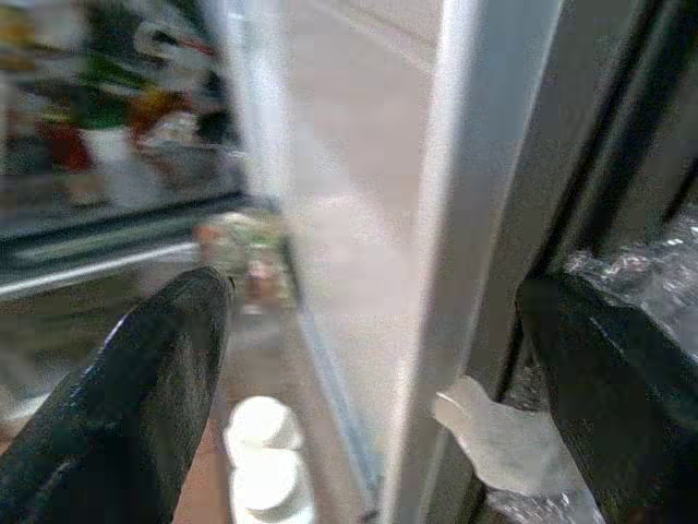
The depth of the spot at pixel (598, 431) is 73 millimetres.
The distance separating the spot at pixel (173, 447) and the spot at pixel (481, 322) is roughly 78 millimetres.
The photo places the spot at pixel (641, 381) at a depth of 62 millimetres.
The camera depth at the spot at pixel (481, 322) is 114 millimetres.
Looking at the spot at pixel (173, 447) and the spot at pixel (514, 369), the one further back is the spot at pixel (514, 369).
The distance from the camera to the spot at pixel (288, 281) is 554 millimetres.
The z-distance from the camera to the spot at pixel (187, 321) is 74 millimetres.
